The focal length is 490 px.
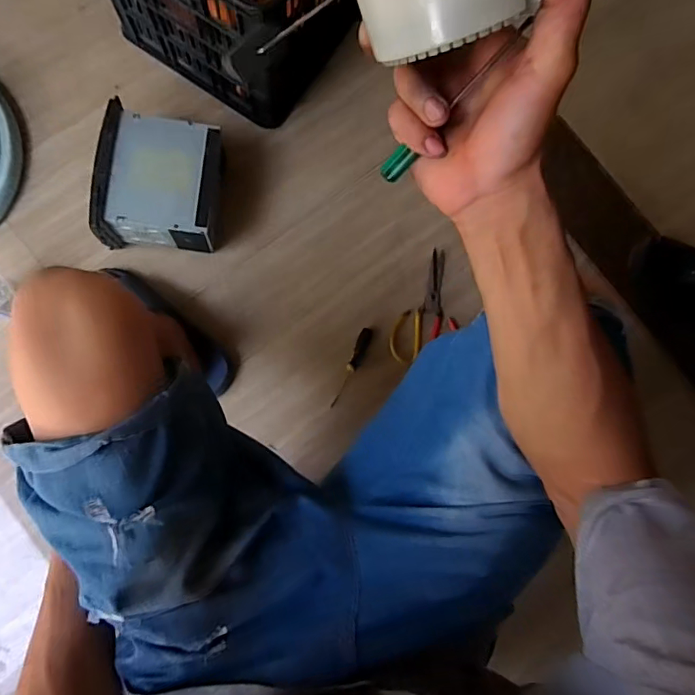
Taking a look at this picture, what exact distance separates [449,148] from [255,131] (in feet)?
2.22

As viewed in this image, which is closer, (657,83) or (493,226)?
(493,226)

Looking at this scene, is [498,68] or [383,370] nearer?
[498,68]

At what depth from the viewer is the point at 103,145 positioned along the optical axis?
2.409 ft

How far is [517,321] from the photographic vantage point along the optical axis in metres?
0.33

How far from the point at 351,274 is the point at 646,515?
649 millimetres

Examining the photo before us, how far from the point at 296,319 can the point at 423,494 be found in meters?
0.49

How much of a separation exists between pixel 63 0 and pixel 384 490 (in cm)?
101.4

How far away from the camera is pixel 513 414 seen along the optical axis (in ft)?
1.21

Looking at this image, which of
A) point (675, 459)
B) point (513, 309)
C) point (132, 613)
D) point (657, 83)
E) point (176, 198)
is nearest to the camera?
point (513, 309)

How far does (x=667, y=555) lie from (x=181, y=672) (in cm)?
36.8

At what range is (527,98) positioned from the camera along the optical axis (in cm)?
25.9

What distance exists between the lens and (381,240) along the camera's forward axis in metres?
0.88

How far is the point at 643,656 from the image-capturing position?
0.25m

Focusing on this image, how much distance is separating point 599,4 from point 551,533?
161.7 cm

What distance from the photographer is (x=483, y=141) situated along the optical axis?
0.28m

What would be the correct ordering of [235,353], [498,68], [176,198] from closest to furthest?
1. [498,68]
2. [176,198]
3. [235,353]

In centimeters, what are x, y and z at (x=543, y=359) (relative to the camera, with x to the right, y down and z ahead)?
(13.5, 0.8, 33.6)

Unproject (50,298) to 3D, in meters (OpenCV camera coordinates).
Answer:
(-0.205, -0.034, 0.336)

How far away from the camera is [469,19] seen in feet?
0.77

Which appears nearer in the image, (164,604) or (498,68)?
(498,68)

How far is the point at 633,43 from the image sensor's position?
4.482 ft

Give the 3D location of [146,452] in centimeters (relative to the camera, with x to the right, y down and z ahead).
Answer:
(-15.3, 8.0, 36.9)
